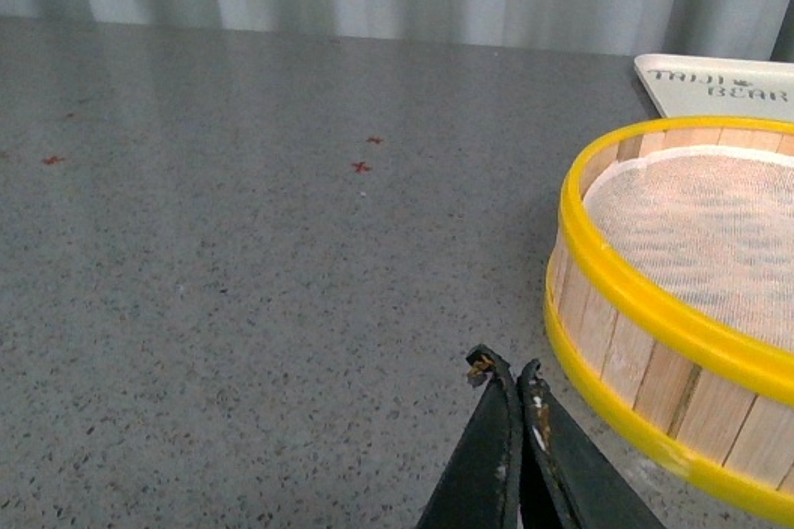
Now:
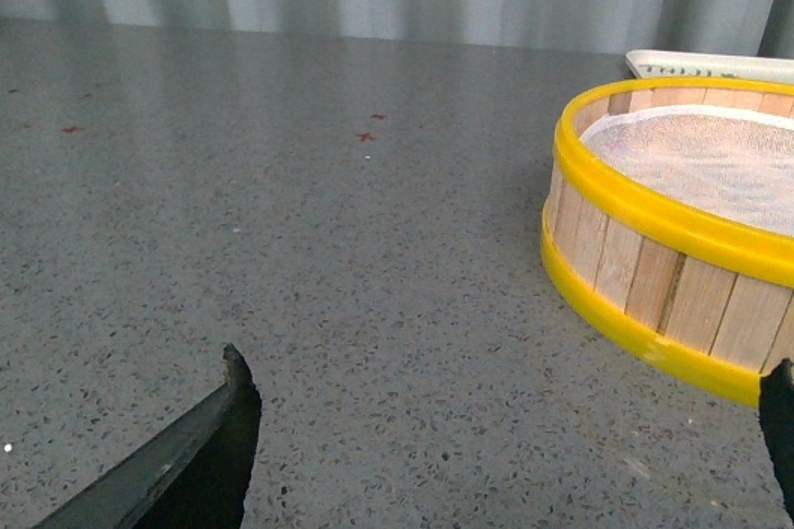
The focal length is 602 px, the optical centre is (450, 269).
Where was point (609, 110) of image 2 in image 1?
[618, 156]
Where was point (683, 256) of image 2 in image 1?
[698, 368]
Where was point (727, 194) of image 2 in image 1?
[742, 254]
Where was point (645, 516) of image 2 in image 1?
out of view
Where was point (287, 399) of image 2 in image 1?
[275, 515]
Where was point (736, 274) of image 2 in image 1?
[756, 394]
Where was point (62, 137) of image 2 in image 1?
[42, 170]
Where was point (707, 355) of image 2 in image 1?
[721, 465]
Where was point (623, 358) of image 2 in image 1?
[630, 456]
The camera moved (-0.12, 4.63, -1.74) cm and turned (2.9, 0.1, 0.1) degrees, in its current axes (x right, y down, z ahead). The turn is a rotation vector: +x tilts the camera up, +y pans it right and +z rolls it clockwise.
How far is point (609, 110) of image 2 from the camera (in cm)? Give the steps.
Same point in image 1: (618, 156)
Lens distortion: small
With the camera's turn undone = (618, 156) rotated by (-2.9, -0.1, -0.1) degrees = (615, 187)
Parallax in y = 187 - 110 = 77 px
Pixels from centre = 187 - 269 = -82 px
Depth = (focal length * move down - pixels from centre * move ahead) / parallax = (602 * 4.63 - (-82) * (-1.74)) / 77 = (2787.26 - 142.68) / 77 = 2644.58 / 77 = 34.3 cm
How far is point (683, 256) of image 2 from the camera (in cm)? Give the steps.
Same point in image 1: (698, 368)
Lens distortion: small
With the camera's turn undone = (698, 368) rotated by (-2.9, -0.1, -0.1) degrees = (699, 399)
Parallax in y = 399 - 256 = 143 px
Pixels from centre = 399 - 269 = 130 px
Depth = (focal length * move down - pixels from centre * move ahead) / parallax = (602 * 4.63 - 130 * (-1.74)) / 143 = (2787.26 - (-226.2)) / 143 = 3013.46 / 143 = 21.1 cm
